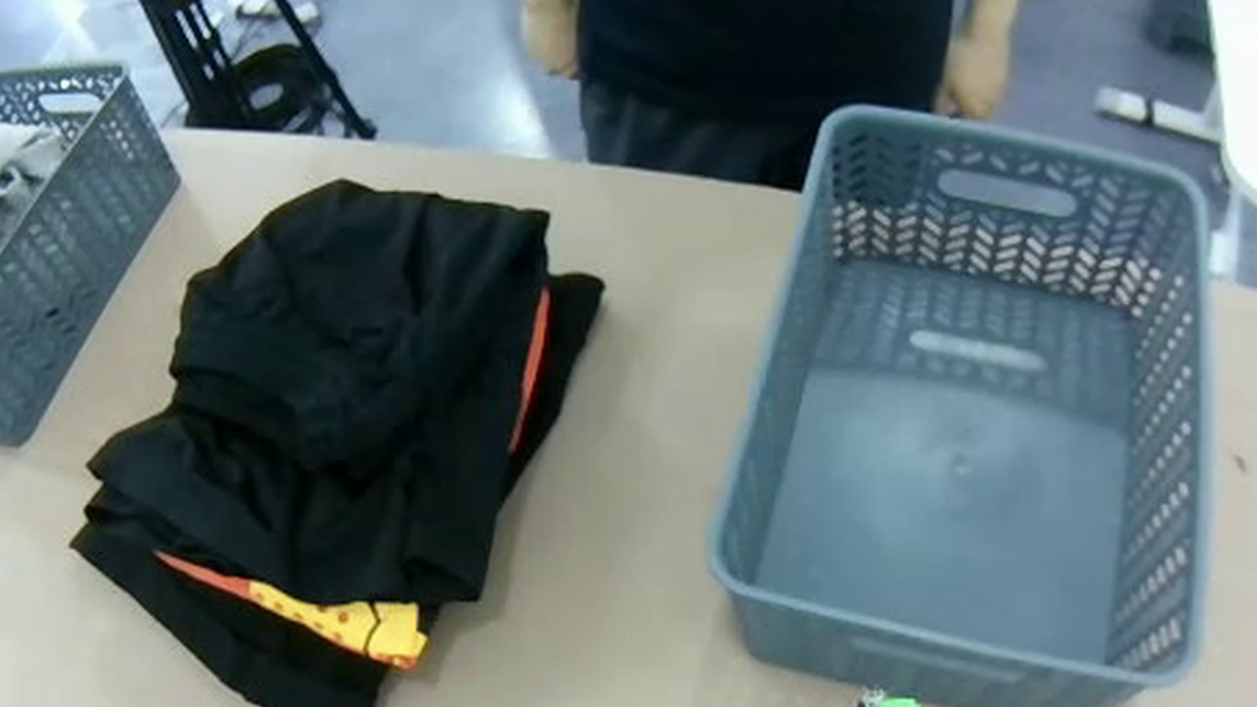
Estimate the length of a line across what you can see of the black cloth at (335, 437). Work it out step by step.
Actual size ≈ 30.6 cm
Endpoints: (209, 667), (464, 203)
Apparent size = √((464 - 209)² + (667 - 203)²) = 529 px
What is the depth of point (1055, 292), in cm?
60.9
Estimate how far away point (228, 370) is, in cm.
53.7
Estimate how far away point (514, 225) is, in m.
0.541
